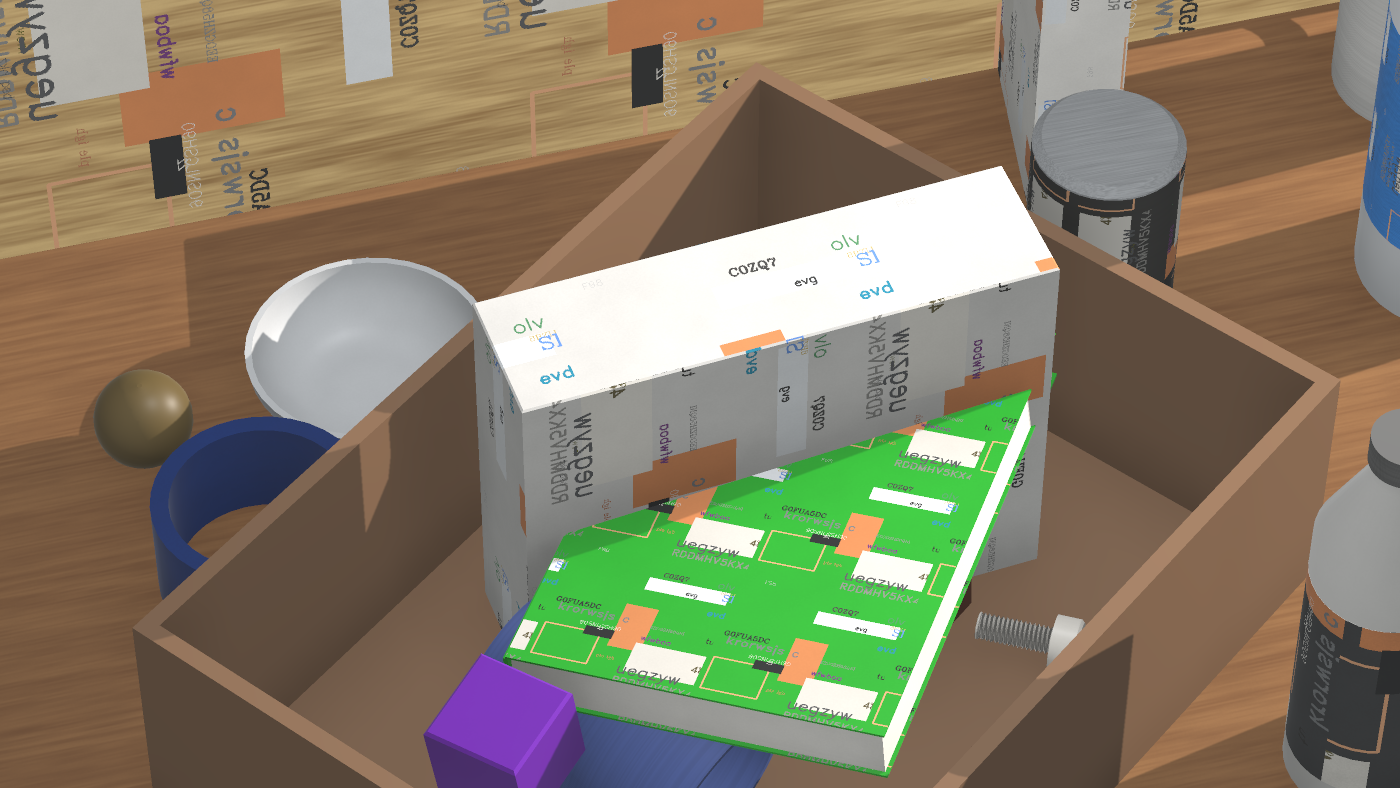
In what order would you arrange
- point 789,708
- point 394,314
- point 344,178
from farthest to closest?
point 344,178
point 394,314
point 789,708

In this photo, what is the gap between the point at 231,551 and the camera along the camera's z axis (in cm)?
201.9

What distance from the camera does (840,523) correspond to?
2.039 meters

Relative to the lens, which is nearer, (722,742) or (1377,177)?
(722,742)

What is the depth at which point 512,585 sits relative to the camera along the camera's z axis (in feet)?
6.872

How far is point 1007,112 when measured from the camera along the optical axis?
2.352 metres

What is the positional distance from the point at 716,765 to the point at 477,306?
214 millimetres

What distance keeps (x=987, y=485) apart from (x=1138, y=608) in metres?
0.083

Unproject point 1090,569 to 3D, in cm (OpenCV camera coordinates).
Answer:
(16.6, 7.4, 216.7)

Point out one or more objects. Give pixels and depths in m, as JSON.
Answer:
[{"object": "bowl", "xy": [349, 337], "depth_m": 2.251}, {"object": "cube", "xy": [504, 731], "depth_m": 1.971}]

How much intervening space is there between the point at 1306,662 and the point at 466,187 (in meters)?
0.490

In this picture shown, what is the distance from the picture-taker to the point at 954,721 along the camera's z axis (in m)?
2.112

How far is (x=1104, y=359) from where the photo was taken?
7.094ft

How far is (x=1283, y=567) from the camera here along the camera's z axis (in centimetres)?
213.6

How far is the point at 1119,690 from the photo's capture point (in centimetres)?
204.0

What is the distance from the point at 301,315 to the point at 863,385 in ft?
1.028

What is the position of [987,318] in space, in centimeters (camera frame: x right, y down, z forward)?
(11.5, -3.0, 204.3)

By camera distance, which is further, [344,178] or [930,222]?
[344,178]
